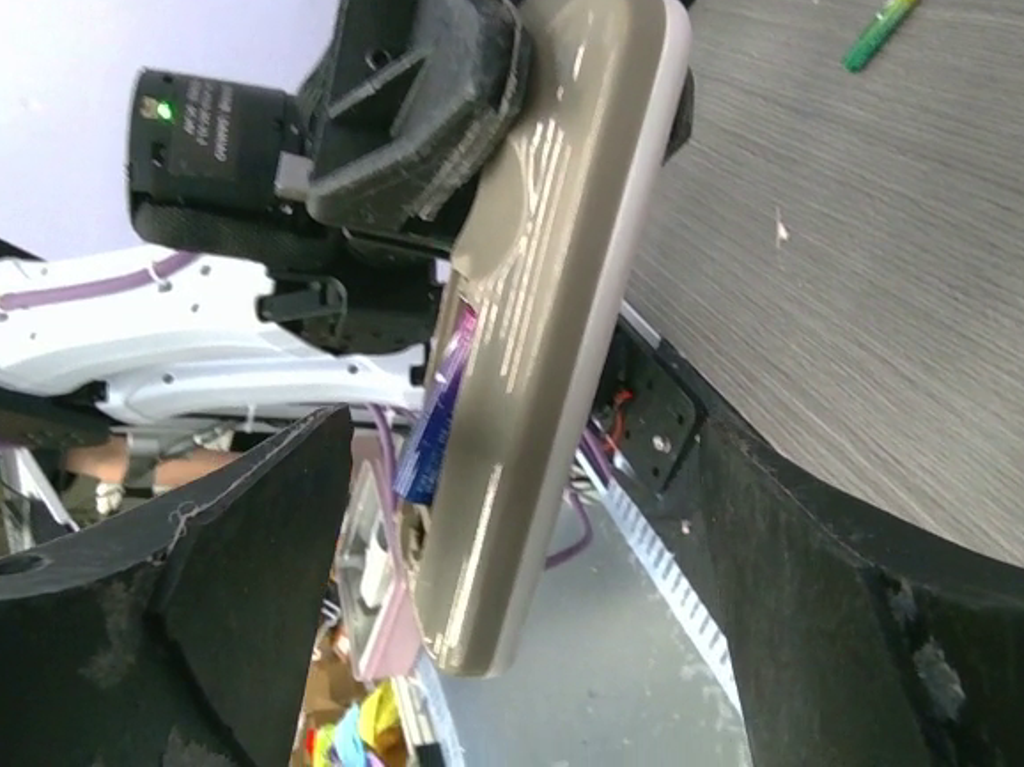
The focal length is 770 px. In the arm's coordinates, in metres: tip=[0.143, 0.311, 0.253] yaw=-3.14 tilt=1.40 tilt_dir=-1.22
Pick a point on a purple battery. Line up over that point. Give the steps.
Purple battery: at (450, 381)
Going straight down, the gripper lands at: (521, 430)
Offset right in the picture ≈ -0.004 m
Offset up in the picture ≈ 0.009 m
Picture right, in the arm's axes = (cos(yaw), sin(yaw)) = (cos(-3.14), sin(-3.14)) = (-1.000, -0.002)
Picture up, in the arm's axes = (-sin(yaw), cos(yaw)) = (0.002, -1.000)
Move = offset right × picture right + offset up × picture up = -0.004 × (-1.000, -0.002) + 0.009 × (0.002, -1.000) = (0.004, -0.009) m
Target = tip + move = (0.143, 0.311) + (0.004, -0.009) = (0.147, 0.302) m
Distance to move = √(0.004² + (-0.009)²) = 0.010 m
Already lined up (within 0.02 m)? 0.010 < 0.02, so yes
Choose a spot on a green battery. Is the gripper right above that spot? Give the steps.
Green battery: at (881, 29)
Going straight down, the gripper lands at: (521, 430)
Offset right in the picture ≈ -0.064 m (measured parallel to the ground, though from here the point appears right of the landing spot)
Offset up in the picture ≈ 0.226 m
Picture right, in the arm's axes = (cos(yaw), sin(yaw)) = (cos(-3.14), sin(-3.14)) = (-1.000, -0.002)
Picture up, in the arm's axes = (-sin(yaw), cos(yaw)) = (0.002, -1.000)
Move = offset right × picture right + offset up × picture up = -0.064 × (-1.000, -0.002) + 0.226 × (0.002, -1.000) = (0.064, -0.226) m
Target = tip + move = (0.143, 0.311) + (0.064, -0.226) = (0.207, 0.085) m
Distance to move = √(0.064² + (-0.226)²) = 0.235 m
Lined up (within 0.02 m)? 0.235 ≥ 0.02, so no
